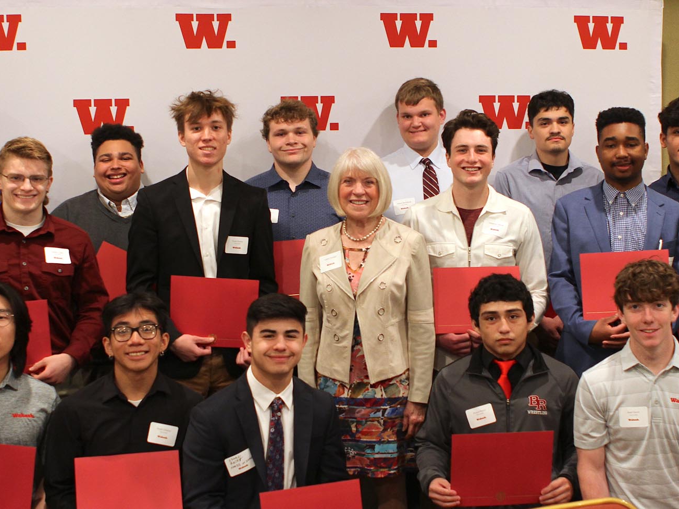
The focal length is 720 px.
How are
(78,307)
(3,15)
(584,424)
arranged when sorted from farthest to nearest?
(3,15) → (78,307) → (584,424)

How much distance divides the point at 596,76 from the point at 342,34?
1.75 m

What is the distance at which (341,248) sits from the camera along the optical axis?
3.40 metres

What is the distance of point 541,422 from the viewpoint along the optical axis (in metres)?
3.06

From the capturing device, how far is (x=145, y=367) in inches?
121

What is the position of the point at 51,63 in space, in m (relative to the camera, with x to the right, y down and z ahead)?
(-1.84, -1.22, 4.64)

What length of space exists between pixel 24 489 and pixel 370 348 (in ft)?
5.02

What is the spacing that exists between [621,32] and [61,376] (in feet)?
13.5

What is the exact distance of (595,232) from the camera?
3.70 metres

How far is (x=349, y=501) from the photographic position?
268 centimetres

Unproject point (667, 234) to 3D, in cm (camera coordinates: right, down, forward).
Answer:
(169, -10, 367)

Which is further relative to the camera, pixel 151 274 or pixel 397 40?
pixel 397 40

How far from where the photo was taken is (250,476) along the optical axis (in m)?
2.96

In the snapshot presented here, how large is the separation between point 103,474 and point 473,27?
3579 mm

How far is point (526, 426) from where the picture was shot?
306 centimetres

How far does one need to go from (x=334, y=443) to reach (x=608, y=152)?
215cm

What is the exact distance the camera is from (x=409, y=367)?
11.0ft

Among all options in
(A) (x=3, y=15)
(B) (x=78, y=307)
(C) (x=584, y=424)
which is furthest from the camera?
(A) (x=3, y=15)

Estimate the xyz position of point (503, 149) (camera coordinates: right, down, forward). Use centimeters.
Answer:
(112, -72, 490)

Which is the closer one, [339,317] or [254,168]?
[339,317]

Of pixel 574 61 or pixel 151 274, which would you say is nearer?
pixel 151 274

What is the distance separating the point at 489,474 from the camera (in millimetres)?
2927

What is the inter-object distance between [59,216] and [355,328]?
205cm
